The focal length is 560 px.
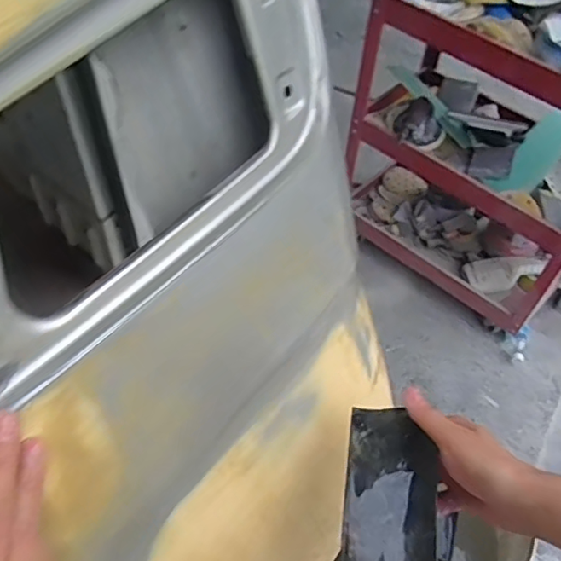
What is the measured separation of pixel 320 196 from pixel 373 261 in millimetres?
1276

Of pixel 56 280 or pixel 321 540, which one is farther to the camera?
pixel 56 280

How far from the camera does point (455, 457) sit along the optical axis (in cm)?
40.8

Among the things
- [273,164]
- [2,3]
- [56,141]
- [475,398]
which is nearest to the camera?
[2,3]

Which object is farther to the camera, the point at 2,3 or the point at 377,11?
the point at 377,11

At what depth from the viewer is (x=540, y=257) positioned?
62.26 inches

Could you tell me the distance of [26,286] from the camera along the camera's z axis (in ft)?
3.616

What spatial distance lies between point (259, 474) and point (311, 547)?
0.460 ft

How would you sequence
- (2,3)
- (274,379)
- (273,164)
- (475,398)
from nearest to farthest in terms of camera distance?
(2,3) → (273,164) → (274,379) → (475,398)

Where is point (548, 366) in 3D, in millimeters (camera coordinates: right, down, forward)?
(769, 252, 1583)

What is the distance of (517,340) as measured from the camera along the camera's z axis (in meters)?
1.592

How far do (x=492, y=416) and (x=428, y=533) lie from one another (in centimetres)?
117.4

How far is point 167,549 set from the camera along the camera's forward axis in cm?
38.3

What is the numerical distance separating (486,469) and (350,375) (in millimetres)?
176

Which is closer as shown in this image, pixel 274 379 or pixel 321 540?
pixel 274 379

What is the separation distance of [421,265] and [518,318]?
308mm

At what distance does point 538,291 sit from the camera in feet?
4.630

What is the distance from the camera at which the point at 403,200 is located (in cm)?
185.2

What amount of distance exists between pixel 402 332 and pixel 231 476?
1.262m

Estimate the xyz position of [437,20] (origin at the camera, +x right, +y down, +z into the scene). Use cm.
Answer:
(32.3, -52.1, 123.2)

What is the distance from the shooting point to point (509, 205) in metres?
1.348

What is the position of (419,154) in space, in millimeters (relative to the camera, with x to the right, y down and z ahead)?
(350, -305, 1457)

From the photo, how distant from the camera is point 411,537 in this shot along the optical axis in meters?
0.415
